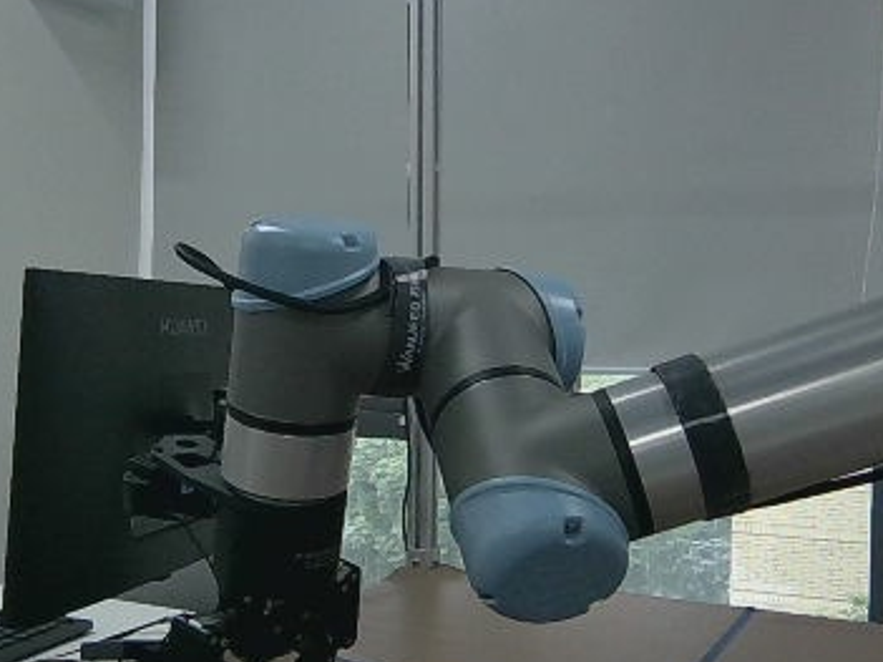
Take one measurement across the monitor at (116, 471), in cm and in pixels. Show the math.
Physical size ~ 31.9 cm
Opposite edges: (108, 598), (129, 277)
Apparent size = sqrt((129 - 108)**2 + (598 - 277)**2) = 322 px
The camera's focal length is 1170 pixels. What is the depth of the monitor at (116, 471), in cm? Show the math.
Distance = focal length * physical size / apparent size = 1170 * 31.9 / 322 = 115.9 cm
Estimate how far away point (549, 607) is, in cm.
53.0
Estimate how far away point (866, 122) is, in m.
2.30
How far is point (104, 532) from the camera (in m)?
1.14
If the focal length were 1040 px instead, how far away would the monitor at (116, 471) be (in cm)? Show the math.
Distance = focal length * physical size / apparent size = 1040 * 31.9 / 322 = 103.0 cm
